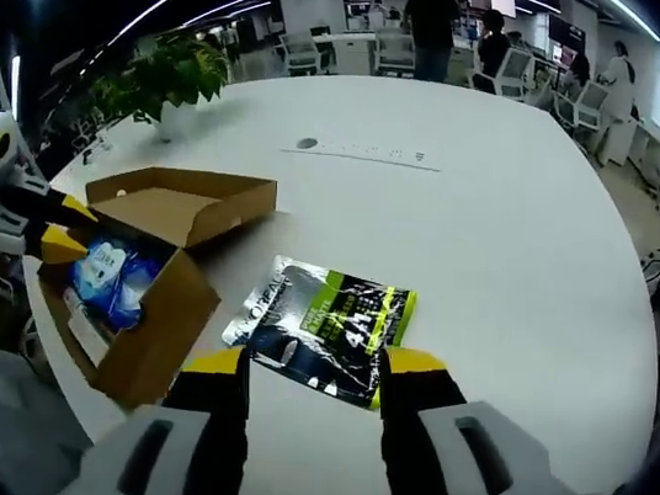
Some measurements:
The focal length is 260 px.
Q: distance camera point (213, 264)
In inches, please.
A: about 11.7 in
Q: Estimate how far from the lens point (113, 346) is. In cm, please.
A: about 13.9 cm
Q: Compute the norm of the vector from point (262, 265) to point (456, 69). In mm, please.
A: about 2956 mm
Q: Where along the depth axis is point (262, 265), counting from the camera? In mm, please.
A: about 291 mm
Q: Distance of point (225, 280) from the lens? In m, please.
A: about 0.281 m
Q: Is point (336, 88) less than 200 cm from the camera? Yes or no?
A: yes
